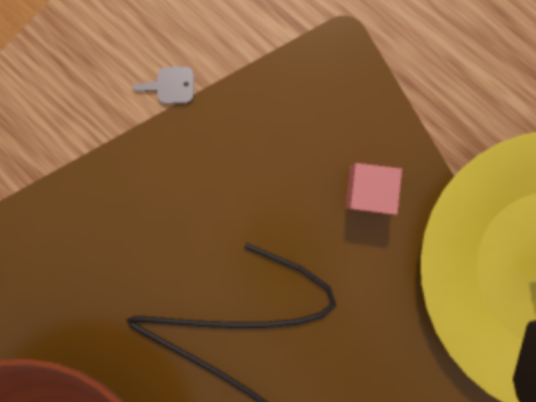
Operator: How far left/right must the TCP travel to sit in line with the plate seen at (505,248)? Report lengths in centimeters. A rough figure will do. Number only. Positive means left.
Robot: -17
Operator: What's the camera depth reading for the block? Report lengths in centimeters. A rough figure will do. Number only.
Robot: 34
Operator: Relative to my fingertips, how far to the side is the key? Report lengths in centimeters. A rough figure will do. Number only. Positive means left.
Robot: +6
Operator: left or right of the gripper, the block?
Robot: right
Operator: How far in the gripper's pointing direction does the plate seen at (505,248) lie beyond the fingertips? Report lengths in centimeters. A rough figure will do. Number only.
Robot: 25
